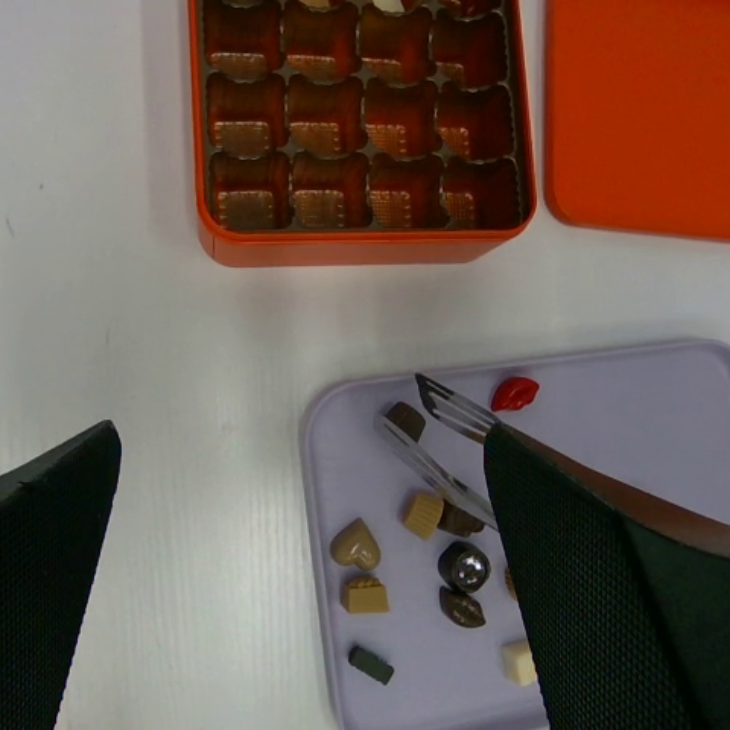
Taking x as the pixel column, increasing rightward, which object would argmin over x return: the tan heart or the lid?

the tan heart

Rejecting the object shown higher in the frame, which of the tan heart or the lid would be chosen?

the tan heart

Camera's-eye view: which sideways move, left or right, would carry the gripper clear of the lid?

left

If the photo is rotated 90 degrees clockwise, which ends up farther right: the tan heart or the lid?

the lid

